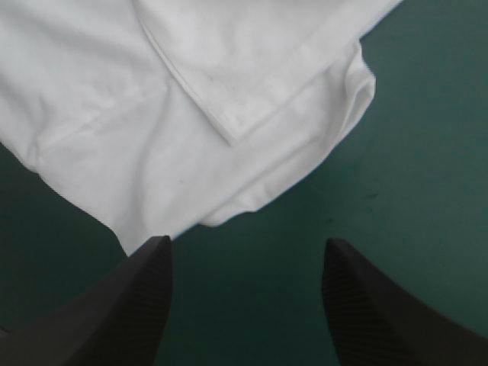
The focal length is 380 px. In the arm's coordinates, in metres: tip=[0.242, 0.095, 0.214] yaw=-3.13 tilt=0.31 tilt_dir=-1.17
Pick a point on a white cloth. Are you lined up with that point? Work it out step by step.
White cloth: pixel (168, 114)
Going straight down, the gripper lands at: (269, 197)
Offset right in the image ≈ -0.071 m
Offset up in the image ≈ 0.056 m
Image right, in the arm's axes = (cos(yaw), sin(yaw)) = (cos(-3.13), sin(-3.13)) = (-1.000, -0.012)
Image up, in the arm's axes = (-sin(yaw), cos(yaw)) = (0.012, -1.000)
Move = offset right × image right + offset up × image up = -0.071 × (-1.000, -0.012) + 0.056 × (0.012, -1.000) = (0.072, -0.055) m
Target = tip + move = (0.242, 0.095) + (0.072, -0.055) = (0.314, 0.040) m
Distance to move = √(0.072² + (-0.055)²) = 0.091 m
Lined up (within 0.02 m)? 0.091 ≥ 0.02, so no
